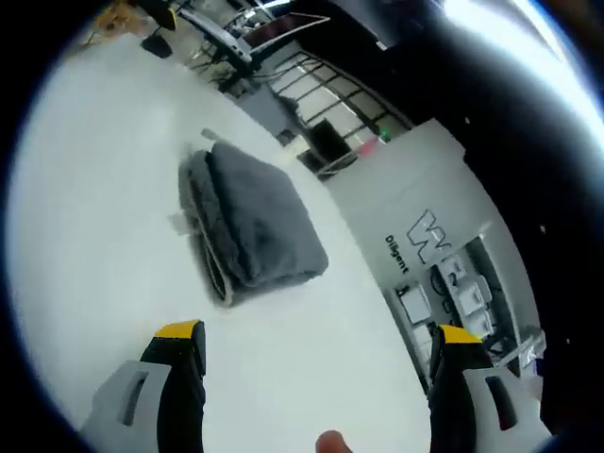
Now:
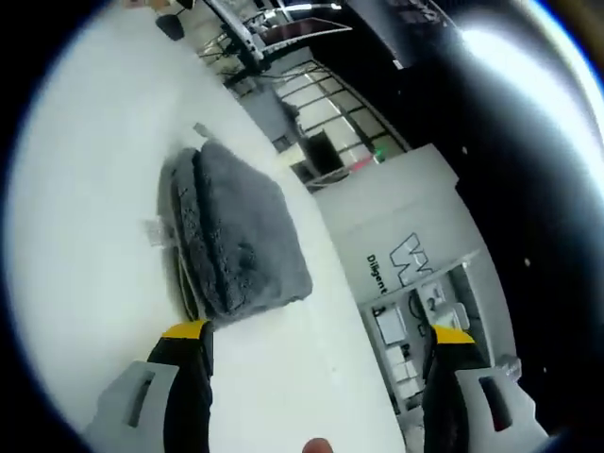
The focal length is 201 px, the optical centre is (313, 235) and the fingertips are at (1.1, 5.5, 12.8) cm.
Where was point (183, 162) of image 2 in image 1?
[197, 163]
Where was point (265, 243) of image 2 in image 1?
[278, 222]
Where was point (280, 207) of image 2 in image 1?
[290, 191]
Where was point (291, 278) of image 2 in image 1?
[305, 252]
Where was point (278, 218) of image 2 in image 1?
[289, 201]
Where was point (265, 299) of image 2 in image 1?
[283, 270]
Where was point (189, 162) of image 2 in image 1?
[202, 163]
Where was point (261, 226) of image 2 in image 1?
[273, 208]
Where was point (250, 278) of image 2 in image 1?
[267, 250]
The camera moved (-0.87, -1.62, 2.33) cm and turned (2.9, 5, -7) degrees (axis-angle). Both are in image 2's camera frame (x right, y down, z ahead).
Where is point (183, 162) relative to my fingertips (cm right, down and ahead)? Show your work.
Same point in image 1: (197, 163)
Lens distortion: too large to triangulate
Depth ~ 15.1 cm
Right of the camera ~ -12.2 cm
Down from the camera ~ -6.9 cm
From the fingertips = (right, down, depth) - fingertips = (-12.2, -6.9, 15.1) - (1.1, 5.5, 12.8) = (-13.3, -12.4, 2.3) cm
Between the fingers? no
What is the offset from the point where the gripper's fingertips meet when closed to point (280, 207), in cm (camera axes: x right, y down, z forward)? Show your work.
Same point in image 1: (290, 191)
Lens distortion: small
With the camera's turn undone = (290, 191) rotated by (-2.9, -5, 7) degrees = (277, 198)
Parallax in y = 198 - 207 = -9 px, too small to triangulate
Depth ~ 25.4 cm
Right of the camera ~ -4.2 cm
Down from the camera ~ -3.7 cm
From the fingertips = (right, down, depth) - fingertips = (-4.2, -3.7, 25.4) - (1.1, 5.5, 12.8) = (-5.3, -9.2, 12.6) cm
Between the fingers? no
